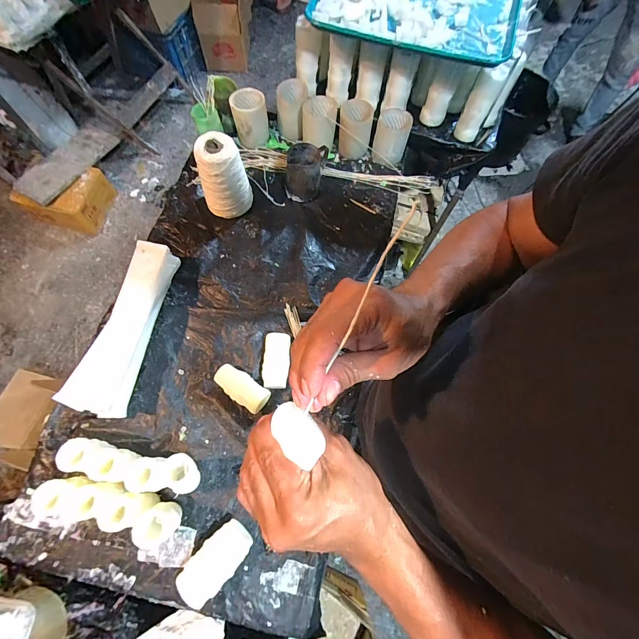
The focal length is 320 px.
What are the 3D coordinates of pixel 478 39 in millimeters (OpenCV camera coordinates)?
(339, -596, 684)

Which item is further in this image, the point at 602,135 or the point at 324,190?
the point at 324,190

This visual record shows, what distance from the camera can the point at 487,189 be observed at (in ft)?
5.96

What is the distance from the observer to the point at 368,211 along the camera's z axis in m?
0.87

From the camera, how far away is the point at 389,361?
0.24m

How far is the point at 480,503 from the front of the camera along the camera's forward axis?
0.23 metres

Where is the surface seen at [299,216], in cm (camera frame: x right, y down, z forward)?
(-5.4, -27.6, 86.1)

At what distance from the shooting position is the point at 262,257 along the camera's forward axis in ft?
2.67

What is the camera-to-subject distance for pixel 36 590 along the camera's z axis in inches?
22.33

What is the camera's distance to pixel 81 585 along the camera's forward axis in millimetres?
595

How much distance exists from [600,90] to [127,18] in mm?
2728

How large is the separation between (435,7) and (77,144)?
1935 mm

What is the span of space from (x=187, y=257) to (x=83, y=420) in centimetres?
42.4

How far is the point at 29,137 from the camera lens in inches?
69.19

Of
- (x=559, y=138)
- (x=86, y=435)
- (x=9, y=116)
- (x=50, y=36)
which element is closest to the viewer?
(x=86, y=435)

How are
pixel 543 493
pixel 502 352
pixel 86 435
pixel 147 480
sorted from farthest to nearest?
pixel 86 435
pixel 147 480
pixel 502 352
pixel 543 493

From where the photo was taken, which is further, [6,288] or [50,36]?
[6,288]

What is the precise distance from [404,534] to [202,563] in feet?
1.65

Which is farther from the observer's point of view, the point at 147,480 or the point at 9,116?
the point at 9,116

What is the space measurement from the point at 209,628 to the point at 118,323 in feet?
1.92

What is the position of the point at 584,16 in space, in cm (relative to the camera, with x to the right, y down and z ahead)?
(122.2, -140.1, 148.4)

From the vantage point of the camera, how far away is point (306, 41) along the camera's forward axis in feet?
2.71

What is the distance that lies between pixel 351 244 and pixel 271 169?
33.3 cm
